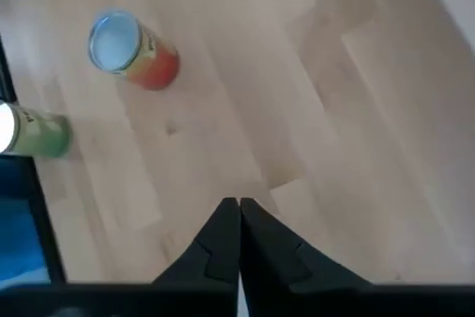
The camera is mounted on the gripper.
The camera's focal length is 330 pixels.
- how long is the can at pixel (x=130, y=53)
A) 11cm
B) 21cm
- A
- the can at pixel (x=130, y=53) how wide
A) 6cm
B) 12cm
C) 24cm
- A
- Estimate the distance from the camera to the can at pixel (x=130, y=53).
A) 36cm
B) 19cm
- A
